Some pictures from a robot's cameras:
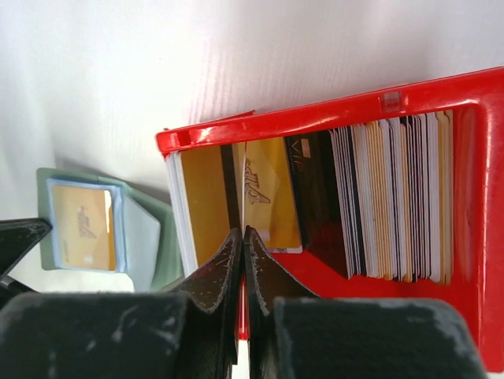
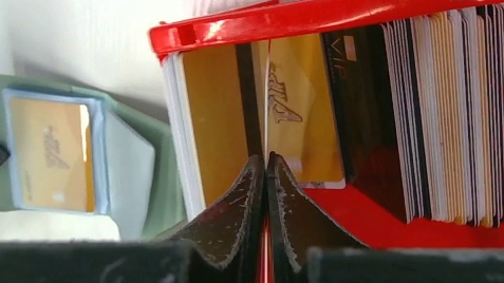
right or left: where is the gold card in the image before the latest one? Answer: Left.
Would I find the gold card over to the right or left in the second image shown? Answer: Left.
